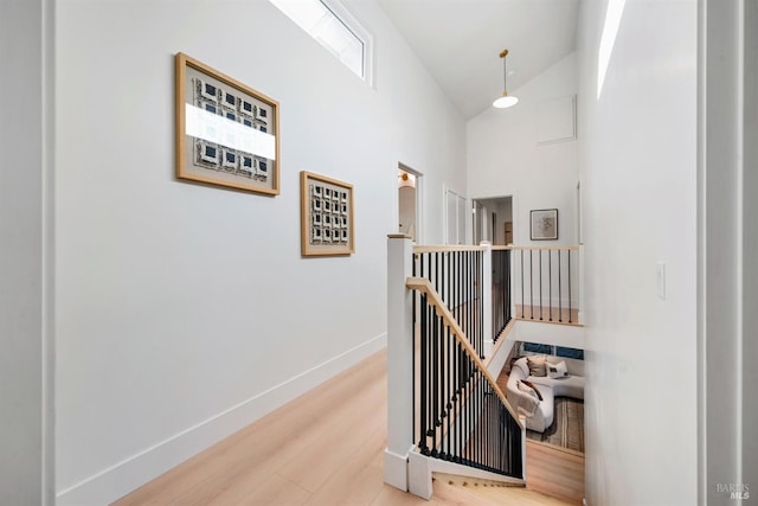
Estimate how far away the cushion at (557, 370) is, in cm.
531.4
